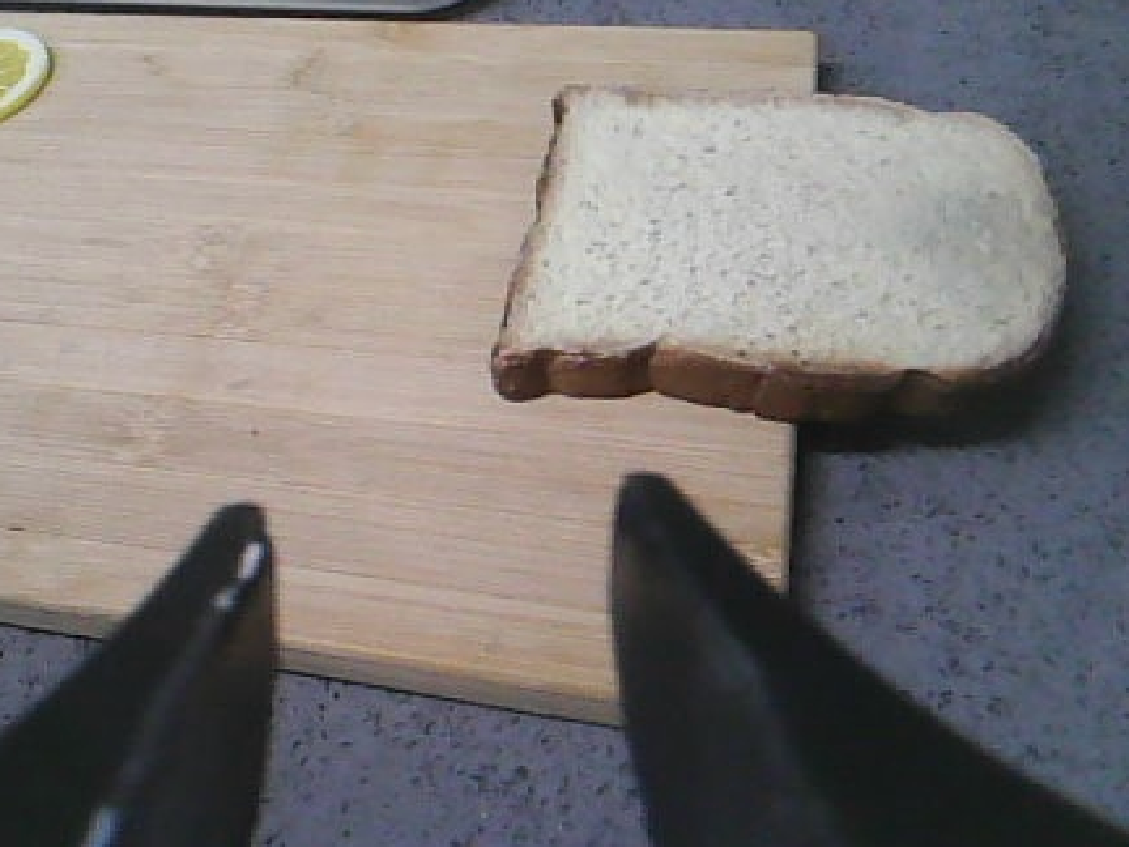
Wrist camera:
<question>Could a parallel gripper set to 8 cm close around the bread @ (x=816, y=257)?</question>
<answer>no</answer>
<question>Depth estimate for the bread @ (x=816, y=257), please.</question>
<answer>33.5 cm</answer>
